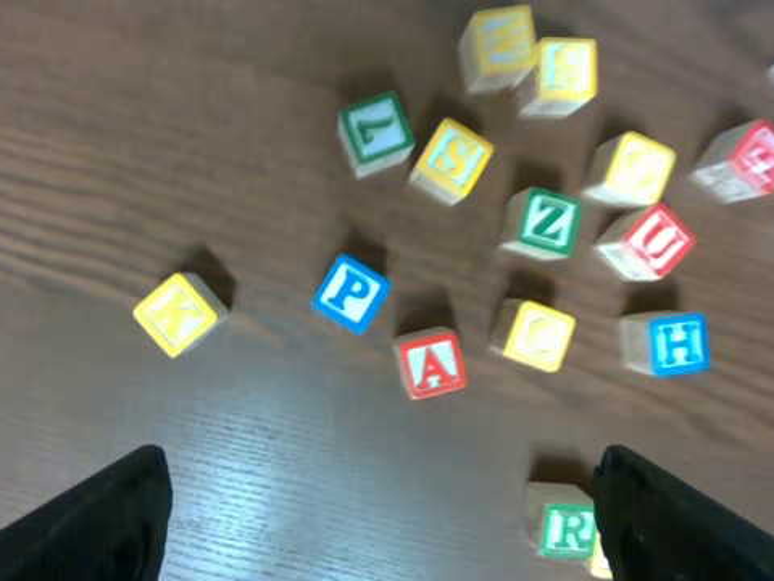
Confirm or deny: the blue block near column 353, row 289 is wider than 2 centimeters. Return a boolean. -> True
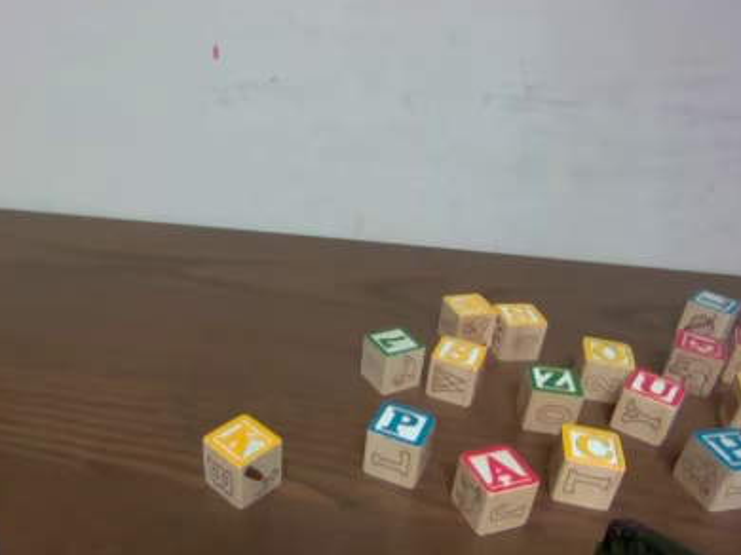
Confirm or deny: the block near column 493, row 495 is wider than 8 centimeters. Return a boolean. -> False
